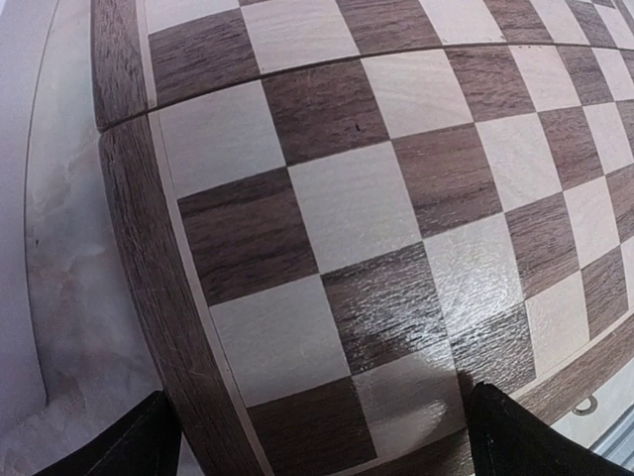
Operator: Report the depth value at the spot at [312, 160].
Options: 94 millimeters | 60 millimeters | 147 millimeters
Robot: 94 millimeters
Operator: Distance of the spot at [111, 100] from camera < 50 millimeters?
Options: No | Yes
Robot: No
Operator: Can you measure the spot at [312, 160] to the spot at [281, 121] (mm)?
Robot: 14 millimeters.
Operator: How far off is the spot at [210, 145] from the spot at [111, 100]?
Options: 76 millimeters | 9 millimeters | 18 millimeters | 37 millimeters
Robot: 37 millimeters
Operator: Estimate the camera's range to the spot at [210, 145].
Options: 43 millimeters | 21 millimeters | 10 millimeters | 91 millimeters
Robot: 91 millimeters
